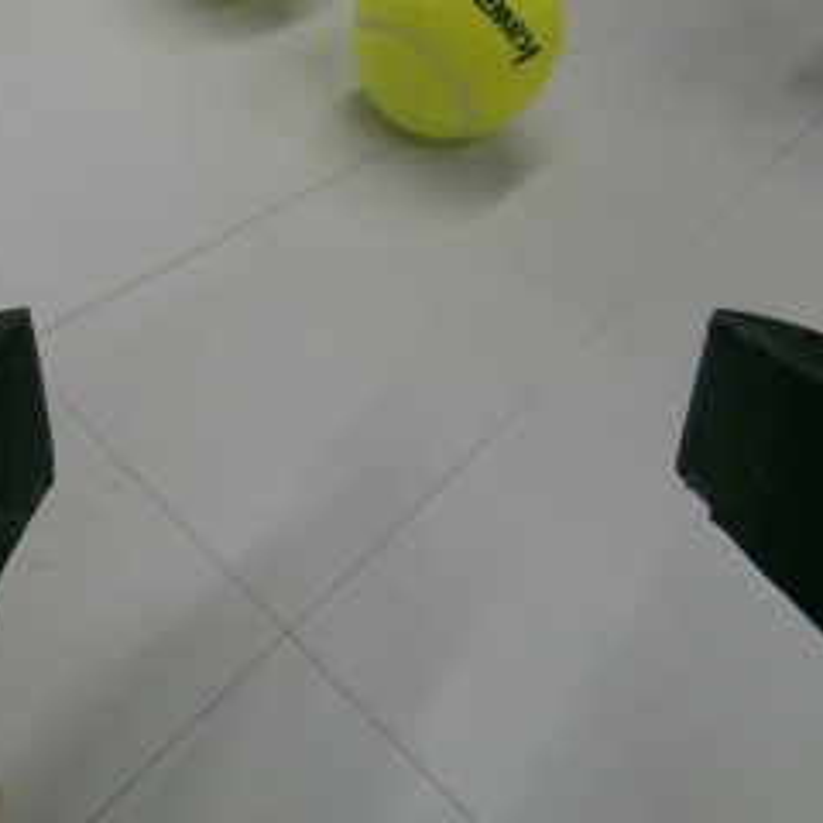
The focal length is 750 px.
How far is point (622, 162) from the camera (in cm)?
26.8
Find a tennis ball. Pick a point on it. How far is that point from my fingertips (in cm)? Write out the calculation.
Where the fingertips would meet: pixel (351, 379), depth ≈ 10.8 cm
Tennis ball: pixel (454, 56), depth ≈ 21.3 cm
Forward = object depth - fingertip depth = 21.3 - 10.8 = 10.5 cm
Right of the fingertips ≈ 3.4 cm
Down from the fingertips ≈ -9.8 cm
Distance = sqrt(forward^2 + right^2 + down^2) = sqrt(10.5^2 + 3.4^2 + (-9.8)^2) = 14.8 cm
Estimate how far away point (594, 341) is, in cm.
20.9
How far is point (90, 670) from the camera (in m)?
0.133
